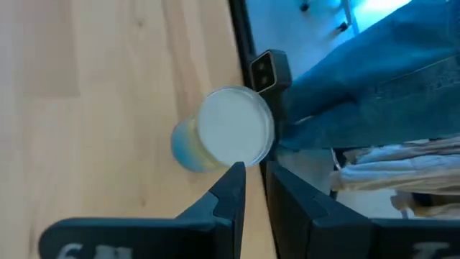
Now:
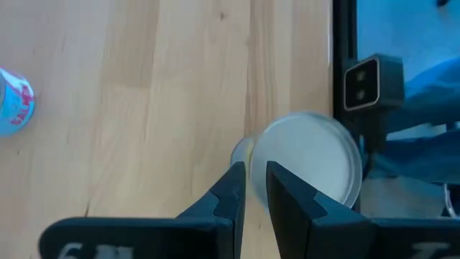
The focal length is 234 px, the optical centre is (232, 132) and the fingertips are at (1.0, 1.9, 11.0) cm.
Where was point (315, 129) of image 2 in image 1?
[236, 100]
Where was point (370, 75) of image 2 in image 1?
[267, 64]
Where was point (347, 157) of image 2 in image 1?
[265, 121]
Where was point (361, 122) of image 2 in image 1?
[268, 100]
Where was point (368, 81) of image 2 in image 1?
[266, 69]
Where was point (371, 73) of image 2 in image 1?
[267, 63]
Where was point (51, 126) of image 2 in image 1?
out of view
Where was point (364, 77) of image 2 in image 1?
[263, 66]
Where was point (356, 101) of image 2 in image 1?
[261, 85]
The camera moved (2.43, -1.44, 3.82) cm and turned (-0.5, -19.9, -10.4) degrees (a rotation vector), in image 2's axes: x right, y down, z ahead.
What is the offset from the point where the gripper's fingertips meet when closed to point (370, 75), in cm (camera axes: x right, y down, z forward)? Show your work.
Same point in image 1: (267, 64)
Lens distortion: small
Without the rotation = (267, 64) rotated by (0.5, 19.9, 10.4) degrees = (373, 69)
Parallax in y = 69 - 75 = -6 px, too small to triangulate
Depth by eye ≈ 21.0 cm
Right of the camera ≈ 12.6 cm
Down from the camera ≈ -5.2 cm
Offset = (right, down, depth) - fingertips = (12.6, -5.2, 21.0) - (1.0, 1.9, 11.0) = (11.6, -7.1, 10.0) cm
Would the fingertips close on that exact spot? no
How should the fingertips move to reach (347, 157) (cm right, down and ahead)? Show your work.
Same point in image 1: (265, 121)
Lens distortion: small
Without the rotation = (265, 121) rotated by (0.5, 19.9, 10.4) degrees = (358, 132)
Parallax in y = 132 - 157 = -25 px
Pixels from centre = 132 - 132 = 0 px
Depth = (focal length * move down - pixels from centre * move ahead) / parallax = (234 * (-1.44) - 0 * 3.82) / (-25) = (-336.96 - 0) / (-25) = -336.96 / (-25) = 13.5 cm
Right of the camera = (x - centre x) * depth / focal length = (347 - 232) * 13.5 / 234 = 6.6 cm
Down from the camera = (y - centre y) * depth / focal length = (157 - 132) * 13.5 / 234 = 1.4 cm
Offset = (right, down, depth) - fingertips = (6.6, 1.4, 13.5) - (1.0, 1.9, 11.0) = (5.6, -0.5, 2.5) cm
Would the fingertips close on that exact spot? no
